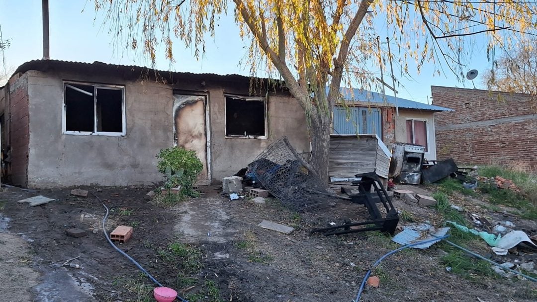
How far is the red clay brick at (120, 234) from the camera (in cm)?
480.1
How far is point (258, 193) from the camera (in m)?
6.867
